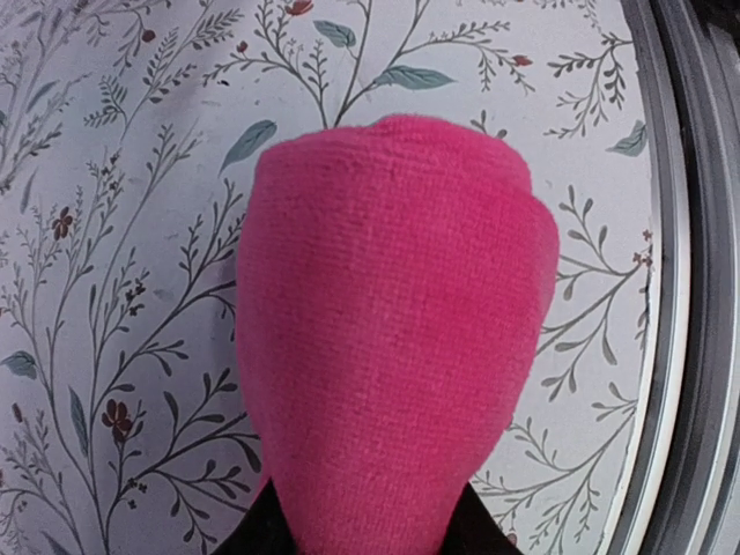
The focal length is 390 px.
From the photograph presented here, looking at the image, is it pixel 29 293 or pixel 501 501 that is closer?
pixel 501 501

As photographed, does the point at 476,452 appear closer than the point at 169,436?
Yes

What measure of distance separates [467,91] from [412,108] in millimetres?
23

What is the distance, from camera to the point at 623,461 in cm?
10.7

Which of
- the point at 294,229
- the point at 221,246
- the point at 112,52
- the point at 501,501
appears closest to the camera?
the point at 294,229

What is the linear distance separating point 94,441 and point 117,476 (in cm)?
1.7

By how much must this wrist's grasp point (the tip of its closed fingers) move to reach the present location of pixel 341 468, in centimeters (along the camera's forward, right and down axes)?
(-3.9, -0.4, -2.2)

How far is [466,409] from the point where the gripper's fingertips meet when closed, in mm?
50

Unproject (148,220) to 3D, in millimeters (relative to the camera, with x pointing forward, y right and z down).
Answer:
(134, -83, -20)

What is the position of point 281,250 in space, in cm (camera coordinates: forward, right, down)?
(6.3, -1.4, -0.4)

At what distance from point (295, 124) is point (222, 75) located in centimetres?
4.5

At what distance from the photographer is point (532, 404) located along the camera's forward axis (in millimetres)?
114

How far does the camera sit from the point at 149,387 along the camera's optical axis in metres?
0.122

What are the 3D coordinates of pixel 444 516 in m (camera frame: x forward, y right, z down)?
(0.062, 0.014, 0.045)

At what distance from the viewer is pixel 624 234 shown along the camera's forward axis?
0.122 m

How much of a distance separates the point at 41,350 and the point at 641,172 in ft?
0.846

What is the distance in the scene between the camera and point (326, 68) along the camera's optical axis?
14.1 centimetres

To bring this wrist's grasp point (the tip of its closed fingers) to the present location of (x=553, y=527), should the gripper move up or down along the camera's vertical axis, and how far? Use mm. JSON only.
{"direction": "down", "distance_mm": 36}

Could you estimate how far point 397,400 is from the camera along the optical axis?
5.4 cm

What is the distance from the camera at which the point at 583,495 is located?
0.106 meters

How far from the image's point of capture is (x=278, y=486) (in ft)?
0.207

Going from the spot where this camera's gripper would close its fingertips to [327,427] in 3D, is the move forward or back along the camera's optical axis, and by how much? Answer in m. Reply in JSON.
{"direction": "back", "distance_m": 0.038}

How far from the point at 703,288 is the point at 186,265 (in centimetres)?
21.3

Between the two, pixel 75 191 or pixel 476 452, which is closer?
pixel 476 452

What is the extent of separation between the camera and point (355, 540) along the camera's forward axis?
54 millimetres

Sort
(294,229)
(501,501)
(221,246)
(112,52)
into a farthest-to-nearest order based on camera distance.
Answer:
(112,52)
(221,246)
(501,501)
(294,229)

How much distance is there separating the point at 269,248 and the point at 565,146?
11.9 cm
